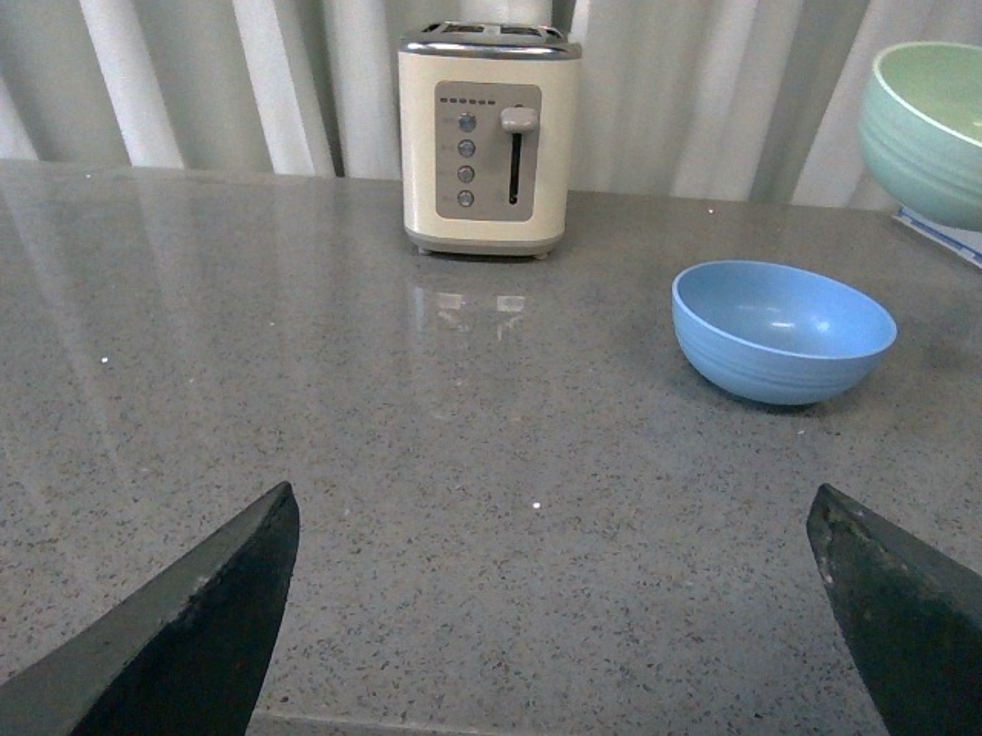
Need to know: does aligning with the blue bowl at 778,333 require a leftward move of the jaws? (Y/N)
N
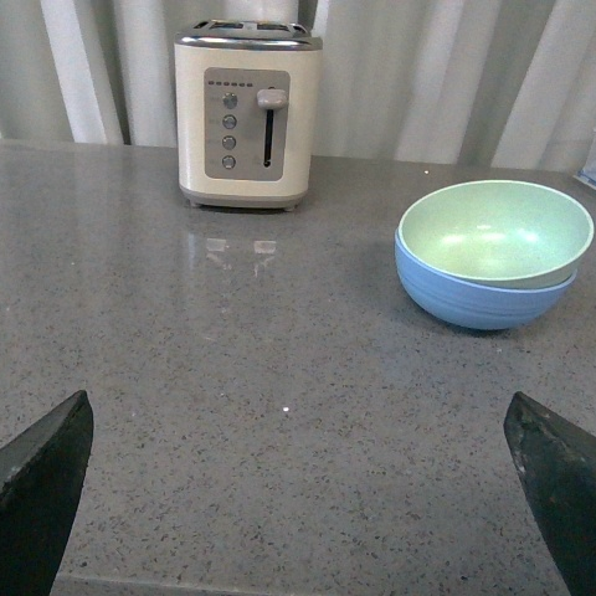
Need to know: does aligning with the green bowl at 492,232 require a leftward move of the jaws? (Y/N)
N
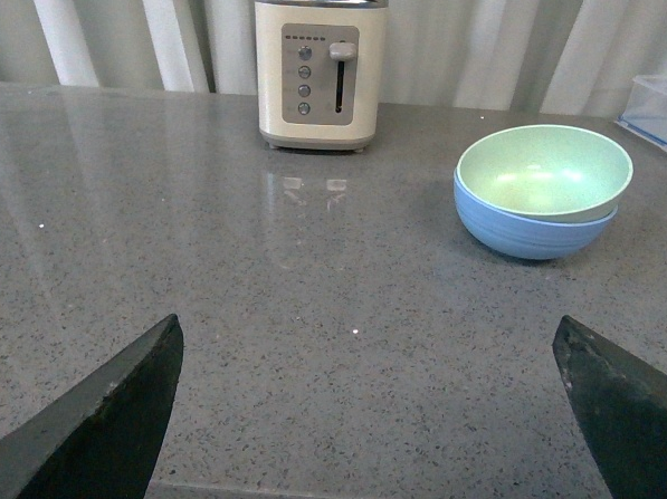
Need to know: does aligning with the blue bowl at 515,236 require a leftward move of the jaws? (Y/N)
N
